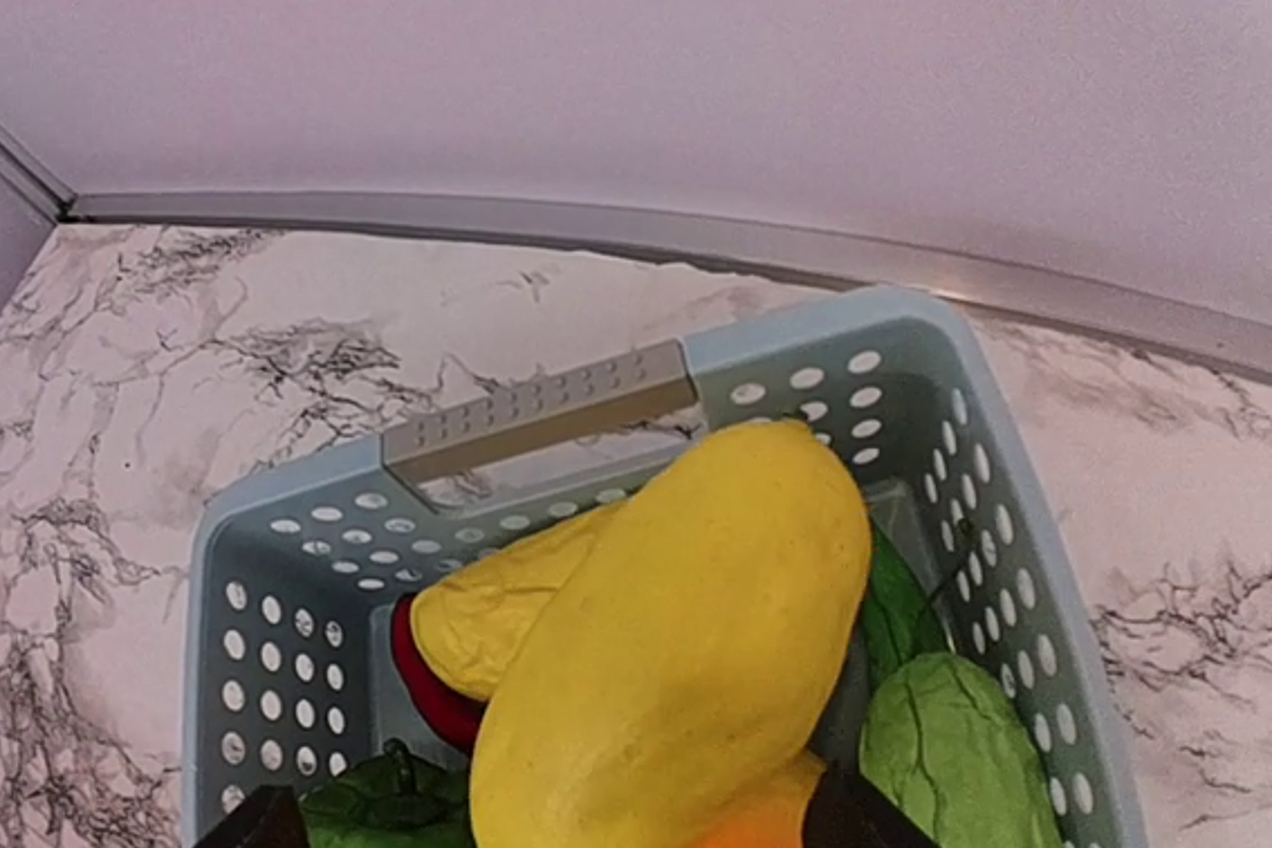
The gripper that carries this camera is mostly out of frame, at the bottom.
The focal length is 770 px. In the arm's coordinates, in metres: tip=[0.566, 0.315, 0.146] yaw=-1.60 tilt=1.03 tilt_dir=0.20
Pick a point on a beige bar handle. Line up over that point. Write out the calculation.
Beige bar handle: pixel (539, 407)
Going straight down, the gripper lands at: (632, 823)
Error right in the image ≈ -0.020 m
Error up in the image ≈ 0.094 m
Image right, in the arm's axes = (cos(yaw), sin(yaw)) = (cos(-1.60), sin(-1.60)) = (-0.029, -1.000)
Image up, in the arm's axes = (-sin(yaw), cos(yaw)) = (1.000, -0.029)
Move = error right * image right + error up * image up = -0.020 * (-0.029, -1.000) + 0.094 * (1.000, -0.029) = (0.095, 0.017) m
Goal = tip + move = (0.566, 0.315) + (0.095, 0.017) = (0.661, 0.332) m
Length of the move = sqrt(0.095^2 + 0.017^2) = 0.097 m
Already lined up (within 0.02 m)? 0.097 >= 0.02, so no
